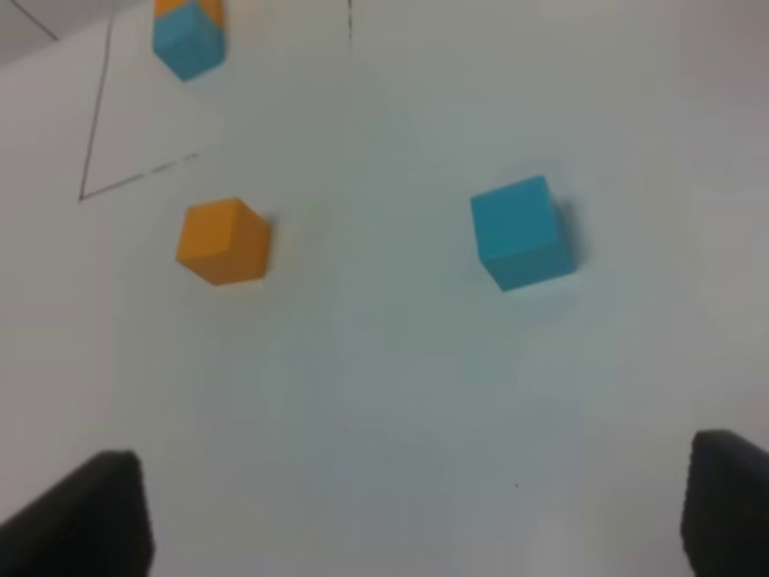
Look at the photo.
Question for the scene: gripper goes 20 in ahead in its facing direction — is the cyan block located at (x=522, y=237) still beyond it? No
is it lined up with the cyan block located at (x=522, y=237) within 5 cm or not No
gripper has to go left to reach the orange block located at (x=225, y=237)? Yes
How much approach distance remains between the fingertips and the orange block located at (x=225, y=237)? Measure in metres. 0.330 m
